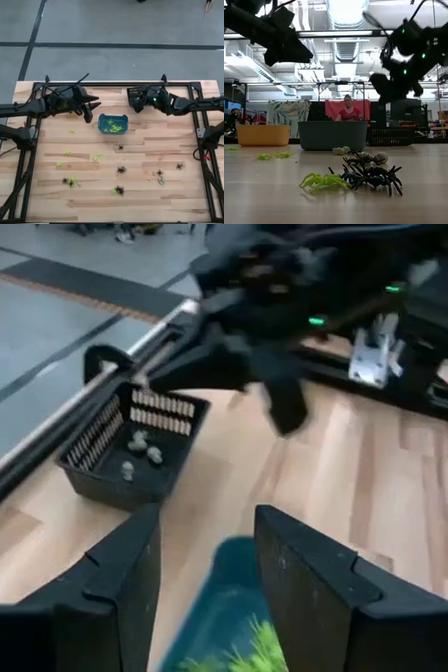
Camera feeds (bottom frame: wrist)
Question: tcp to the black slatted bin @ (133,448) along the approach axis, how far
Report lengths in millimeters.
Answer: 327

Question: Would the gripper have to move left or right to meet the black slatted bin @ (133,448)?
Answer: left

